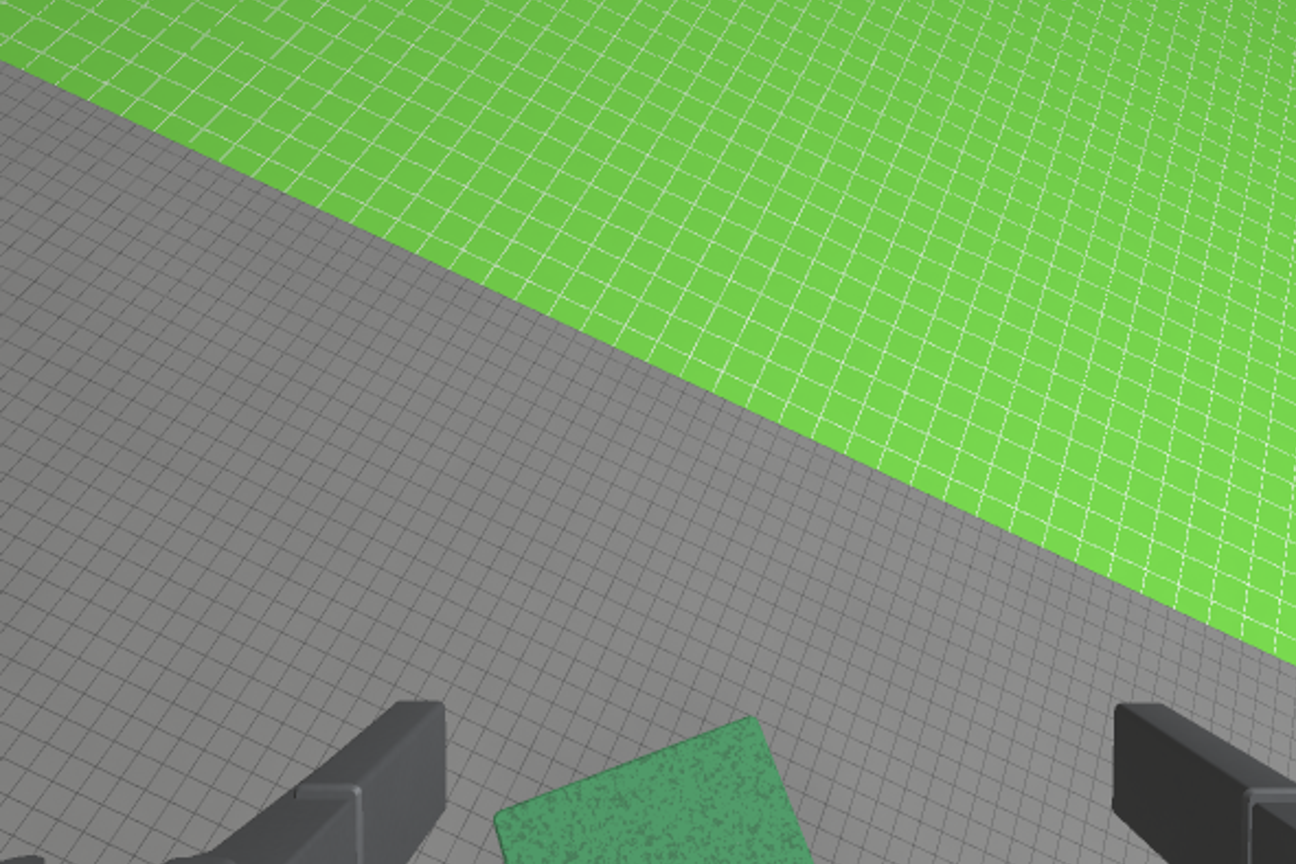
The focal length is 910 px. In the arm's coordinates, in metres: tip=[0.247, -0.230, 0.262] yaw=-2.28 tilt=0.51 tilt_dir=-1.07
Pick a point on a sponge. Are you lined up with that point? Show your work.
Sponge: pixel (654, 860)
Spot straight below the gripper: (623, 833)
Offset right in the image: about 0.011 m
Offset up in the image: about -0.009 m
Image right, in the arm's axes = (cos(yaw), sin(yaw)) = (cos(-2.28), sin(-2.28)) = (-0.651, -0.759)
Image up, in the arm's axes = (-sin(yaw), cos(yaw)) = (0.759, -0.651)
Move = offset right * image right + offset up * image up = 0.011 * (-0.651, -0.759) + (-0.009) * (0.759, -0.651) = (-0.014, -0.002) m
Goal = tip + move = (0.247, -0.230) + (-0.014, -0.002) = (0.233, -0.232) m
Distance to move = sqrt((-0.014)^2 + (-0.002)^2) = 0.014 m
Lined up (within 0.02 m)? 0.014 < 0.02, so yes
